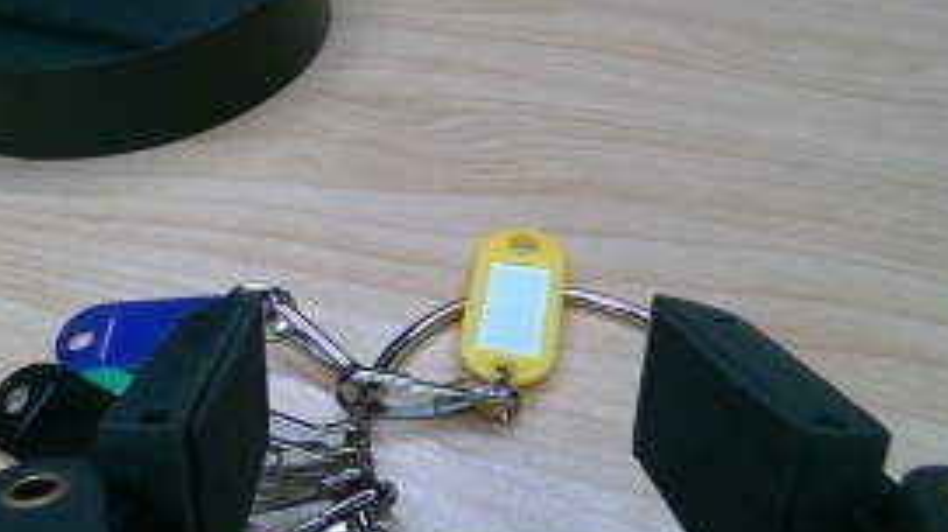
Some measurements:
Panning which way, right or left, would carry the black oval tray at [22, 33] out of view before it ever reaches the centre?
=> Right
Which vertical rule-of-thirds line is the black oval tray at [22, 33] nearer to: left or right?
=> Left
